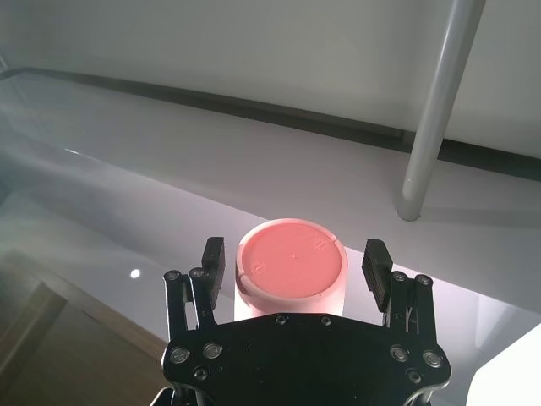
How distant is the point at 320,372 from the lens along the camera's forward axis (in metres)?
0.10

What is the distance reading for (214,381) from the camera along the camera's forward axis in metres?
0.10

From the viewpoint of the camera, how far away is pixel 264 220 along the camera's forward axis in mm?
766

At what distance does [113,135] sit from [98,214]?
1.325 ft

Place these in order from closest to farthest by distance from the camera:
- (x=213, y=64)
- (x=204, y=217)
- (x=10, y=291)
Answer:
(x=204, y=217) → (x=213, y=64) → (x=10, y=291)

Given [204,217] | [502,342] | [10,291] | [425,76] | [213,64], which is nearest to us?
[502,342]

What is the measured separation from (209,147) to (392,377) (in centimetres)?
93.9

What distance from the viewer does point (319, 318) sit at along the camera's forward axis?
0.12 meters

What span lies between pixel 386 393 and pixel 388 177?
2.582ft

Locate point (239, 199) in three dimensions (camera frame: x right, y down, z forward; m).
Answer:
(-0.079, -0.019, 0.812)

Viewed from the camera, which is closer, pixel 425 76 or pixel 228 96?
pixel 425 76

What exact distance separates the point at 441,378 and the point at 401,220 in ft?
2.17

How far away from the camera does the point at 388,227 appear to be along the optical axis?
71.1 cm

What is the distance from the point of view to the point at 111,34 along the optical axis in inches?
44.65

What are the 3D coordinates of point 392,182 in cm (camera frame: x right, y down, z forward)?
(29.6, -6.0, 81.7)

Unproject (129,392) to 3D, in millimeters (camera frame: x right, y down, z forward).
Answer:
(-515, 669, 1193)

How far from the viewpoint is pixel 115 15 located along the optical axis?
1.07 m

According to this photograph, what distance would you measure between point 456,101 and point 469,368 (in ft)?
2.01

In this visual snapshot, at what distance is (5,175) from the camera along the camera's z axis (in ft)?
5.32

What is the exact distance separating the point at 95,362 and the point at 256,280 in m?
1.42

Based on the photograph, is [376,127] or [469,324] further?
[376,127]

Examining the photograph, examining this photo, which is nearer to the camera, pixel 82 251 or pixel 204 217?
pixel 204 217

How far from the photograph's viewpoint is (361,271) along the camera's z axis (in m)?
0.70
